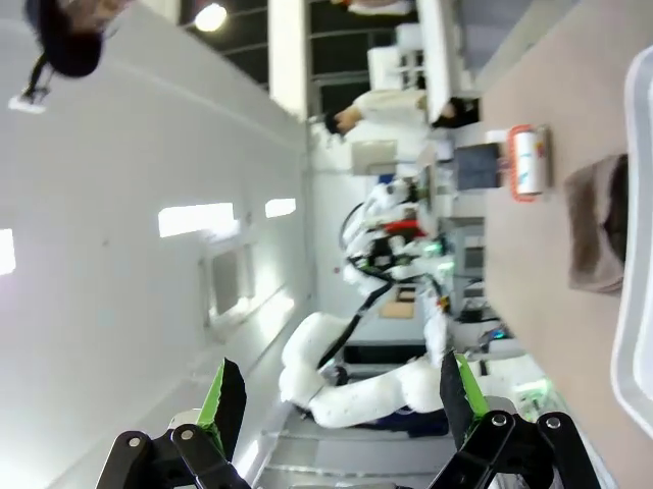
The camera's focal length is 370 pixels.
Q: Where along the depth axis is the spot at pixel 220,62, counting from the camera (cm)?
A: 308.6
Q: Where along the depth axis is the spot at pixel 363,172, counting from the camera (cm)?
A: 572.6
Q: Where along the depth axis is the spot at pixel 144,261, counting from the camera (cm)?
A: 209.1
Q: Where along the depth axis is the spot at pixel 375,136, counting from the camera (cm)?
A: 563.6
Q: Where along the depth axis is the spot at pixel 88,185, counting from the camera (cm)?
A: 163.8
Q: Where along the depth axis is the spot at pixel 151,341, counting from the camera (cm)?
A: 209.1
